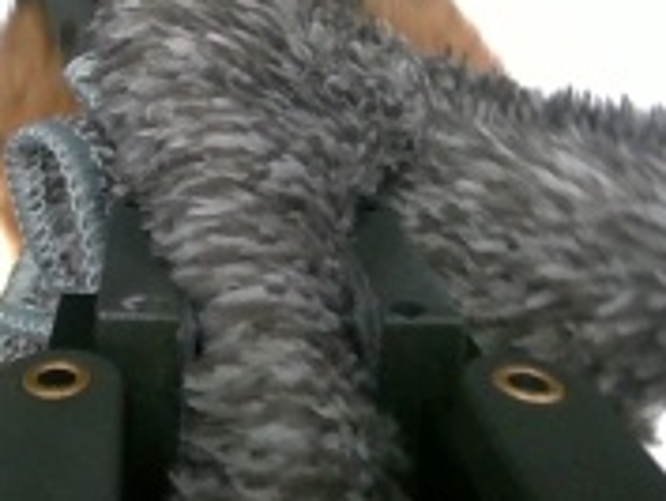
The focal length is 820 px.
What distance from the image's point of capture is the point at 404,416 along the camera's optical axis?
7.9 centimetres

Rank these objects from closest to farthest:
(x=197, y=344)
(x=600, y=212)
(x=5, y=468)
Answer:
(x=5, y=468) < (x=197, y=344) < (x=600, y=212)

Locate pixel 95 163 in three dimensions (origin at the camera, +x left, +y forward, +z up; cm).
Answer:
(2.8, 9.2, 1.0)

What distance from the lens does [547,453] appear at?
0.07 metres

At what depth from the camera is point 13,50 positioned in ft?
0.43

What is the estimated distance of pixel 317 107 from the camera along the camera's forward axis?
96 mm

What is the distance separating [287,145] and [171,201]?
0.58 inches

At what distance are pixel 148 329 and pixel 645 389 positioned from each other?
0.188 ft

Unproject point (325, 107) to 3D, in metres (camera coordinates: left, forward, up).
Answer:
(0.001, 0.097, 0.017)

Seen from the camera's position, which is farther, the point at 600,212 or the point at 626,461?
the point at 600,212

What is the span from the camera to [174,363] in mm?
72

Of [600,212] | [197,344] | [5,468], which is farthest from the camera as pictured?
[600,212]

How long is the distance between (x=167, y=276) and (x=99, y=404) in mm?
19

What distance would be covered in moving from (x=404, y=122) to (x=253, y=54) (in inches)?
0.84

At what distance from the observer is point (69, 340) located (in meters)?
0.08

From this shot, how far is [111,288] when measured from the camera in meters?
0.08

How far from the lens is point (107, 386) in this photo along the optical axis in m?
0.07

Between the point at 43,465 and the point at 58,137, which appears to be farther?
the point at 58,137

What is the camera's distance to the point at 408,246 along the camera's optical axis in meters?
0.09

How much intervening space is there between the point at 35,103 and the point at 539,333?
3.32 inches

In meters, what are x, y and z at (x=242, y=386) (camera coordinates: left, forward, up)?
(0.008, 0.073, -0.012)
